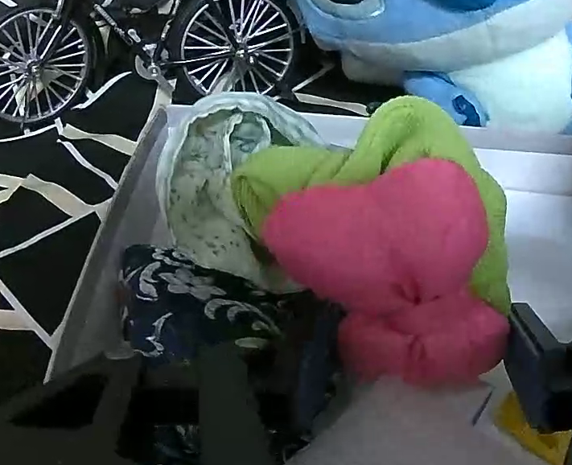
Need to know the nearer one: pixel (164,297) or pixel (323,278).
That's pixel (323,278).
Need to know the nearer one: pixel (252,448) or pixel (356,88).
That's pixel (252,448).
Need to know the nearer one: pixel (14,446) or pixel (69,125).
That's pixel (14,446).
